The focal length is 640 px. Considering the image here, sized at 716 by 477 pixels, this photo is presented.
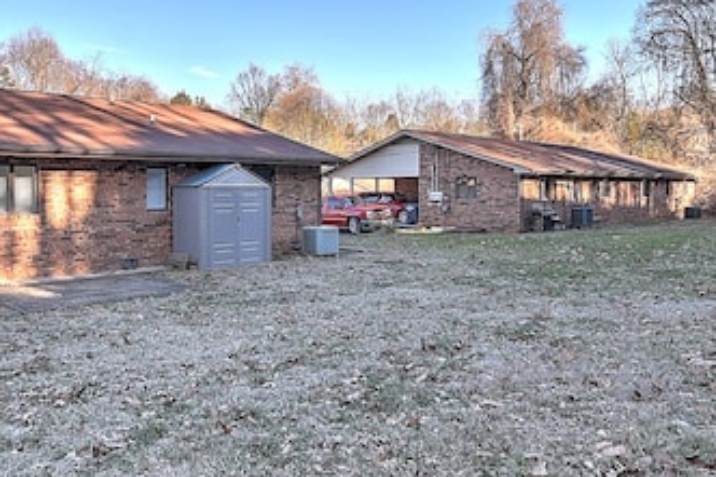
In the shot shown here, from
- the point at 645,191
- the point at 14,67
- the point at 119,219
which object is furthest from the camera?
the point at 14,67

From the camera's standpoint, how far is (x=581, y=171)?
25.5 m

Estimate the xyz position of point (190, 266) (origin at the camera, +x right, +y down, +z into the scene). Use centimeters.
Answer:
(-353, 59, 1300)

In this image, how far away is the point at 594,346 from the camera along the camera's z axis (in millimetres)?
7417

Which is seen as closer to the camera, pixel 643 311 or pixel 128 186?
pixel 643 311

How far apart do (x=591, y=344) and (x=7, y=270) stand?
960cm

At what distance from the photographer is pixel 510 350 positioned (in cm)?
718

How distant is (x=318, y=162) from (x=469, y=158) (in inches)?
389

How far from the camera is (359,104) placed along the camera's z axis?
5461 cm

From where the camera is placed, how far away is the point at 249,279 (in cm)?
1186

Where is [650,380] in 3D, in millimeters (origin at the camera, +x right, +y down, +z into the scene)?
(2509, 1237, 6206)

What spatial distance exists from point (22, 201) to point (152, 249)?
2852mm

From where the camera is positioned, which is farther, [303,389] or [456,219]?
[456,219]

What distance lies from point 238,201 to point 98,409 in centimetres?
891

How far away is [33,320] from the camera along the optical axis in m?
8.09

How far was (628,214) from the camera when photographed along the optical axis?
29.5m

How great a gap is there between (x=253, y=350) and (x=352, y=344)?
3.73ft

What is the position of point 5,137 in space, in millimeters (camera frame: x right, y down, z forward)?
(-6474, -1851, 10739)

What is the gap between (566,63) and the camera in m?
46.0

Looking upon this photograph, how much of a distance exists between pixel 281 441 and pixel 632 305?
679 centimetres

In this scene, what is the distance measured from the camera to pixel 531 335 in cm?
788

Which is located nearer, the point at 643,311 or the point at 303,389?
the point at 303,389

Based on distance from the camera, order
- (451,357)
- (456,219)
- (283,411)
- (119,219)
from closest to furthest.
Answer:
(283,411) < (451,357) < (119,219) < (456,219)
